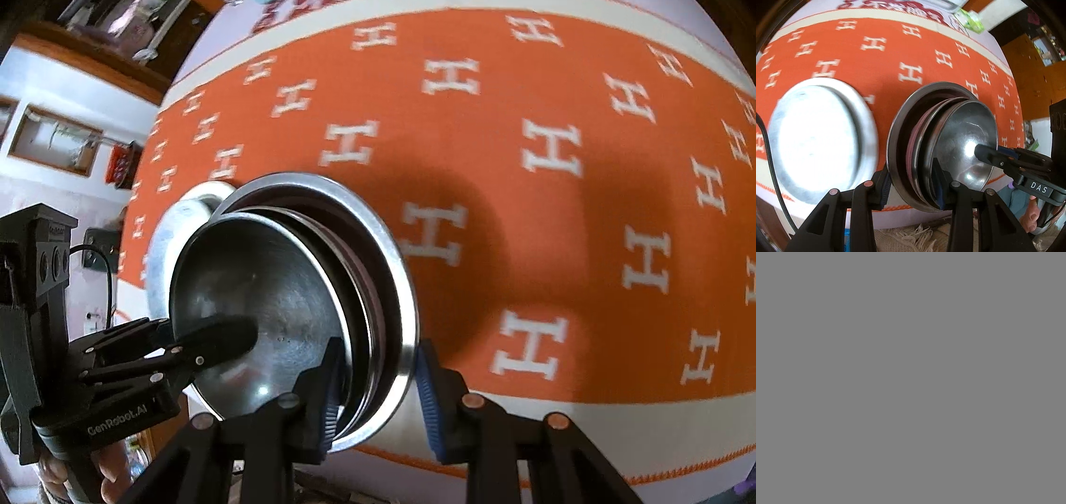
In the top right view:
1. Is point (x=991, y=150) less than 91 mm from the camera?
no
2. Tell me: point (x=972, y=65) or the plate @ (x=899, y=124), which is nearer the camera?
plate @ (x=899, y=124)
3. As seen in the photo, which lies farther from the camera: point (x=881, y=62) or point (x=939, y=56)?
point (x=939, y=56)
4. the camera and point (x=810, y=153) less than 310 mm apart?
yes
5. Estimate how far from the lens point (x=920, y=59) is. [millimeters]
231
